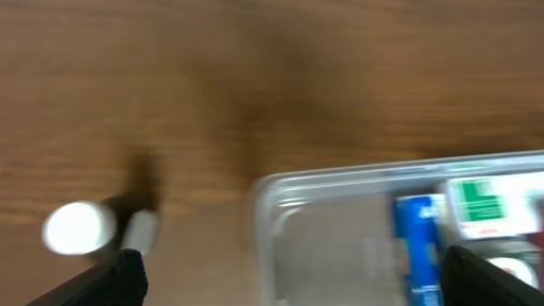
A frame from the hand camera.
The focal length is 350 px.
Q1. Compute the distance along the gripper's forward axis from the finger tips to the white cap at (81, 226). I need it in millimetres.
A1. around 87 millimetres

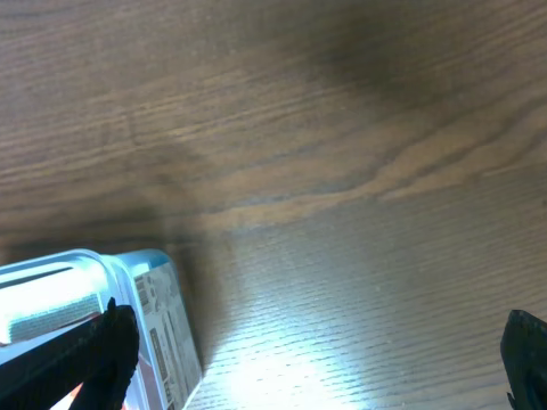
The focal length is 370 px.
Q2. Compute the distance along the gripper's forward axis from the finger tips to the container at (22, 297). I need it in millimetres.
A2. around 102 millimetres

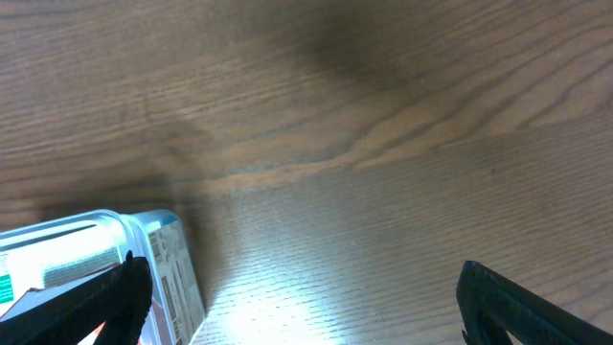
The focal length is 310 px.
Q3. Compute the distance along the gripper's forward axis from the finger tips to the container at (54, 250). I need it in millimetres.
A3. around 102 millimetres

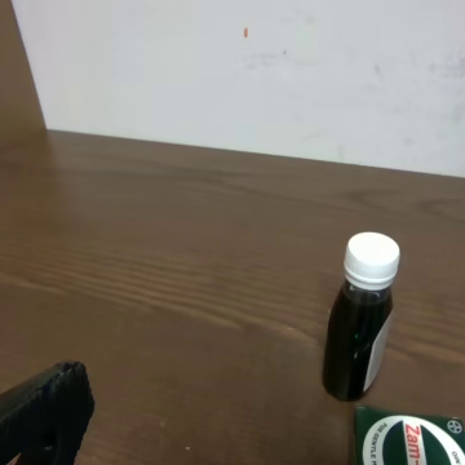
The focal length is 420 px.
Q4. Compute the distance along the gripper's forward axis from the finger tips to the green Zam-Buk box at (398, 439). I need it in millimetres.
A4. around 84 millimetres

